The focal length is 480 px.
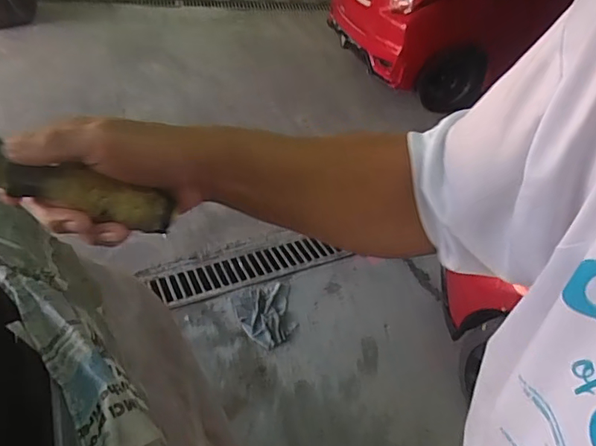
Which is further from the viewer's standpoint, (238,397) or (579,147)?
(238,397)

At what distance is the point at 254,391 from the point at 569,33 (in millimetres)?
1977

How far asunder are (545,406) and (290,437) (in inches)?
71.61

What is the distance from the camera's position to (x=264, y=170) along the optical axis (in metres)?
0.35

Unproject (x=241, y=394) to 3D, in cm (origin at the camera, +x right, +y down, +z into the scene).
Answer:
(-24.8, 74.3, 210.3)

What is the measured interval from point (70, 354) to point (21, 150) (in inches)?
9.49

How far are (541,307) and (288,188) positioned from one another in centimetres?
18.1

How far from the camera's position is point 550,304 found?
0.860 ft

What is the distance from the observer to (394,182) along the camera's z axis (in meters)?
0.37

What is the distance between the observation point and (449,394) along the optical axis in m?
2.09

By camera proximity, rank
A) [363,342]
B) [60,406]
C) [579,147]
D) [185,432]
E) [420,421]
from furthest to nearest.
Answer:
[363,342] → [420,421] → [185,432] → [60,406] → [579,147]

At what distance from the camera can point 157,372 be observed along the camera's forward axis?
74.9 centimetres

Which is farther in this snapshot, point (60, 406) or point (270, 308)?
point (270, 308)

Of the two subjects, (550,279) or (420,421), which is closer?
(550,279)

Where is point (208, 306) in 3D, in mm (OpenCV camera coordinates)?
(-453, 418, 2420)

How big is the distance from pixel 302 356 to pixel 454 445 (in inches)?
28.25

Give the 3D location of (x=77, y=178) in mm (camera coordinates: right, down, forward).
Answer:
(-141, -29, 304)

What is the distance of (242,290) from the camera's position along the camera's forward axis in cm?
250.1

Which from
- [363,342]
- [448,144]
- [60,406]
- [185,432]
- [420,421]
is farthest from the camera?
[363,342]

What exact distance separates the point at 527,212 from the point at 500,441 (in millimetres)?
149

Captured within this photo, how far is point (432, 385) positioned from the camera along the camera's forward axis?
83.75 inches

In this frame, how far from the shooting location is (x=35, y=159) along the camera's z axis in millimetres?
291

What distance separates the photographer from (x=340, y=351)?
227.1cm
